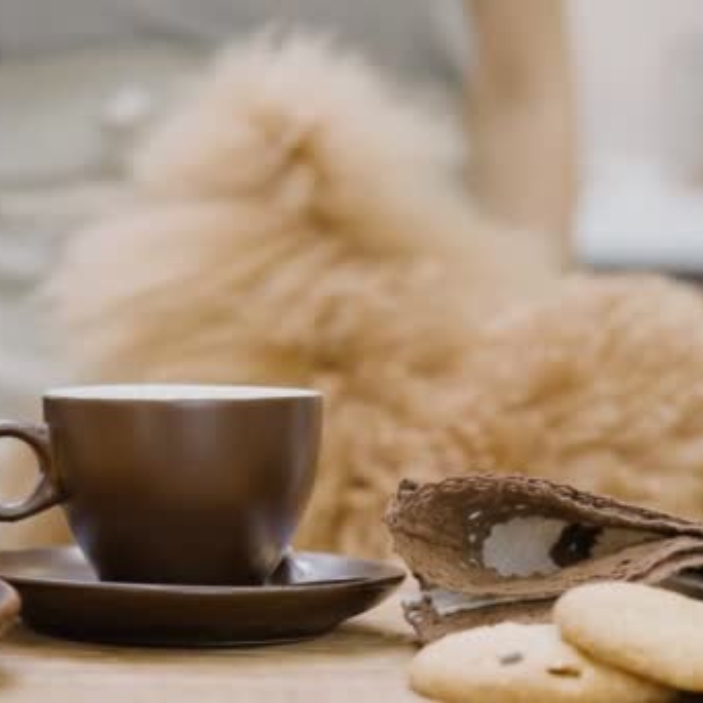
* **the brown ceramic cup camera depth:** 0.830m.
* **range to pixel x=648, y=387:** 1.120m.
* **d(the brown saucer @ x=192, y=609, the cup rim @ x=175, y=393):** 0.110m.
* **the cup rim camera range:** 0.901m.
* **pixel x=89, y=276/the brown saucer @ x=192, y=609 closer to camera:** The brown saucer @ x=192, y=609.
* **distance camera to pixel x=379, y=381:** 1.162m.
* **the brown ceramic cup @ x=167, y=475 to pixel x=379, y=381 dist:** 0.341m.
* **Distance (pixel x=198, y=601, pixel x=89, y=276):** 0.442m.
